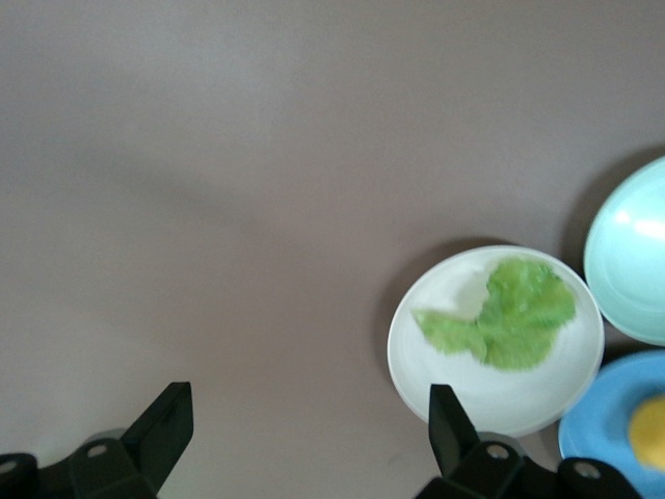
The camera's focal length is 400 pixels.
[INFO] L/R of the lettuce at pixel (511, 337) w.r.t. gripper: right
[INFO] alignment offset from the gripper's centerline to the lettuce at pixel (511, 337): 19.7 cm right / 4.9 cm down
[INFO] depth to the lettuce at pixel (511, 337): 42.7 cm
